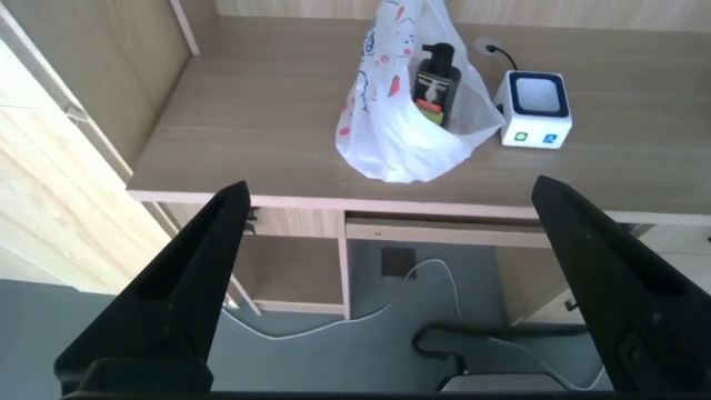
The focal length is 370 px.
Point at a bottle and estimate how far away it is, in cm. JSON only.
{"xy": [438, 77], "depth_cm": 53.3}
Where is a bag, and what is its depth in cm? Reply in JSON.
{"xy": [393, 145], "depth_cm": 48.9}
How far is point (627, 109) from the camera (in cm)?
64.9
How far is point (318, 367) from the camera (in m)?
1.05
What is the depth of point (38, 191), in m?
0.65
